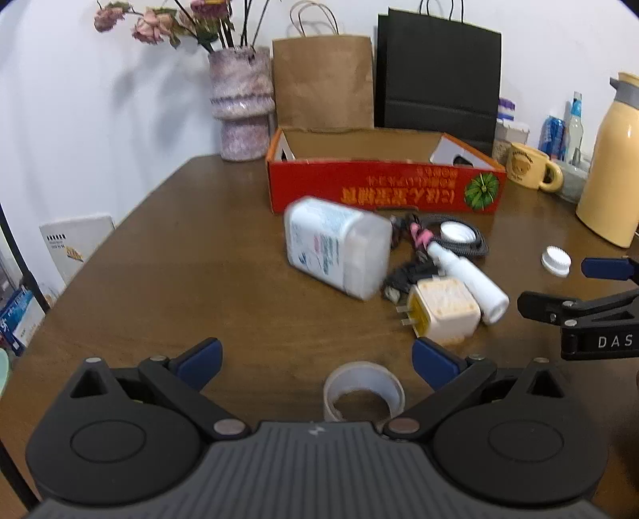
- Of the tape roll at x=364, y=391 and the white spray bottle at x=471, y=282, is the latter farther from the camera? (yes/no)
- yes
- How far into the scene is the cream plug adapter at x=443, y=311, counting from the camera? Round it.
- approximately 19 cm
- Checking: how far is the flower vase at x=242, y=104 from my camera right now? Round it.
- approximately 50 cm
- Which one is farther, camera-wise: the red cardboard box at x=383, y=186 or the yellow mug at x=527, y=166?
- the yellow mug
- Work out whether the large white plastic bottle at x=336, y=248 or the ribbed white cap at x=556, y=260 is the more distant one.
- the ribbed white cap
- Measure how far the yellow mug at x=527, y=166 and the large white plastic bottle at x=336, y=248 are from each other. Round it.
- approximately 53 cm
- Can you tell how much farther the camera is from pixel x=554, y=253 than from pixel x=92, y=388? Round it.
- approximately 20 cm
